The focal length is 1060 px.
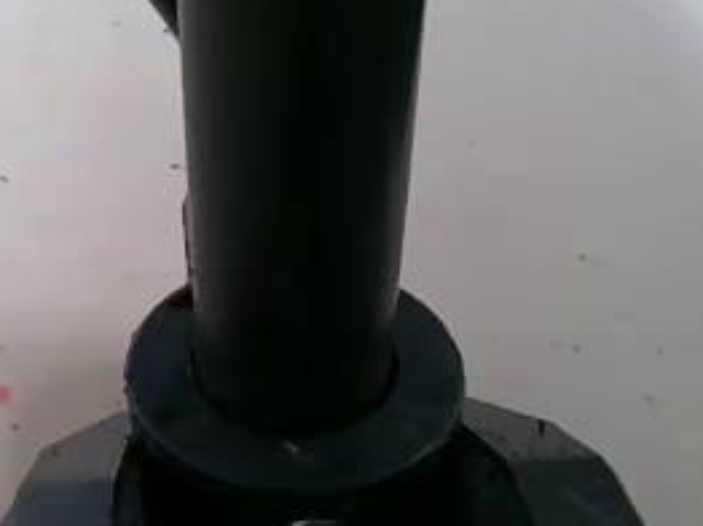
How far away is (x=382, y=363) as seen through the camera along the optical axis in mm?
81

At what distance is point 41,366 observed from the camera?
0.378 ft

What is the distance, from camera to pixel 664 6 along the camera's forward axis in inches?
8.30

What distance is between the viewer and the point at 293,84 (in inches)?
2.62

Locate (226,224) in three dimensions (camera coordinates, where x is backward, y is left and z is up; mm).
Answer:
(-73, 9, 3)

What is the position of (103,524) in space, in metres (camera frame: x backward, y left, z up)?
(-0.071, 0.017, -0.018)

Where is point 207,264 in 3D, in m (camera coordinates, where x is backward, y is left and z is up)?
(-0.076, 0.011, 0.000)

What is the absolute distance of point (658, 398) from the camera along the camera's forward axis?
0.130 meters

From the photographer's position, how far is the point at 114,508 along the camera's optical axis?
0.241 feet

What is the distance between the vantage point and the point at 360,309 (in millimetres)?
77

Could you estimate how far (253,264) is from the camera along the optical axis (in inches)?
2.88

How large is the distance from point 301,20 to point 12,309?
70 millimetres

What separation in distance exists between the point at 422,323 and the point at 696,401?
0.054 metres

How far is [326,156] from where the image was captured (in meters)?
0.069

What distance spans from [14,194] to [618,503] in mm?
90
